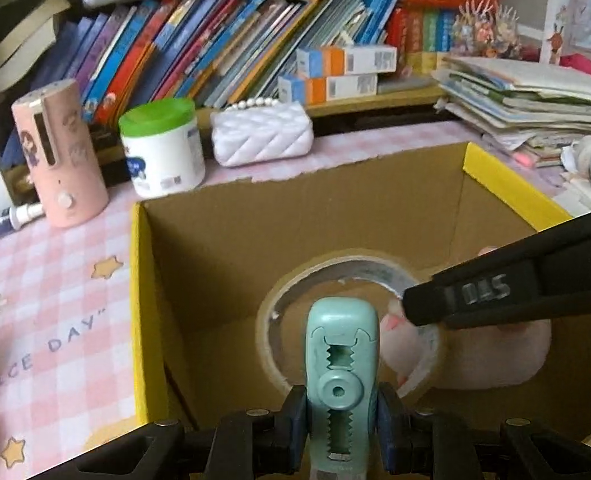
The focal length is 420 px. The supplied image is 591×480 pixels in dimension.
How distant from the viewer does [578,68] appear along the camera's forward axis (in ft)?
2.189

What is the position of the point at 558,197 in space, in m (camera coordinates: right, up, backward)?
(0.327, 0.062, -0.453)

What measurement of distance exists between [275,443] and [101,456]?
4.2 cm

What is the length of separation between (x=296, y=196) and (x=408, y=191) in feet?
0.279

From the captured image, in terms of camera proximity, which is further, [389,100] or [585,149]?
[389,100]

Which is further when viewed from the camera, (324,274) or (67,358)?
(67,358)

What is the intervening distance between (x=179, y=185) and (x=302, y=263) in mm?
237

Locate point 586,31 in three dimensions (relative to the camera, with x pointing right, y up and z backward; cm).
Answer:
(89.3, 72.0, -98.9)

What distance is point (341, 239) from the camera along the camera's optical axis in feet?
0.999

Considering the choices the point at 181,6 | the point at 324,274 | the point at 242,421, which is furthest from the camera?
the point at 181,6

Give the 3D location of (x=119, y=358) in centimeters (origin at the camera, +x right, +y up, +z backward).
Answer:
(-14.1, -8.8, -29.9)

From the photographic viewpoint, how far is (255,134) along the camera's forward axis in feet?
1.660

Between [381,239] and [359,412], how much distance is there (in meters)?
0.210

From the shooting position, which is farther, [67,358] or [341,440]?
[67,358]

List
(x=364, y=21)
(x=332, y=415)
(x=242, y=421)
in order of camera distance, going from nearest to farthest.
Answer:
1. (x=242, y=421)
2. (x=332, y=415)
3. (x=364, y=21)

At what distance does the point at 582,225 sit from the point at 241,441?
0.085 m

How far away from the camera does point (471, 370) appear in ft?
0.701

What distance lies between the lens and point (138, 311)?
168 mm

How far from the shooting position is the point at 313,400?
0.395 feet

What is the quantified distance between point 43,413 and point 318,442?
0.253 metres

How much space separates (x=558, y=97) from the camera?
465 mm

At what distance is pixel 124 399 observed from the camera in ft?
0.882

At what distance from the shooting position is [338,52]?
58.6 cm
